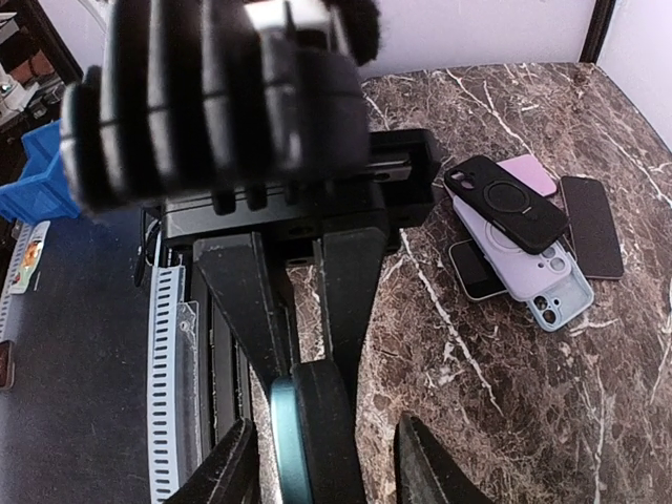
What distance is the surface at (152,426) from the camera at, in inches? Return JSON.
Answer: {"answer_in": 13.1}
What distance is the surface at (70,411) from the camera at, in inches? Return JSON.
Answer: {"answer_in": 13.8}
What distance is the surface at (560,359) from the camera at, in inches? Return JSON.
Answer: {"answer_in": 12.0}
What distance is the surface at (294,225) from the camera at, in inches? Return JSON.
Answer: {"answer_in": 4.2}
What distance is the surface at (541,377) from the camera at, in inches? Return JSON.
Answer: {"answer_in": 11.9}
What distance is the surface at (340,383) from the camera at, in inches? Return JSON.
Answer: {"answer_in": 3.4}
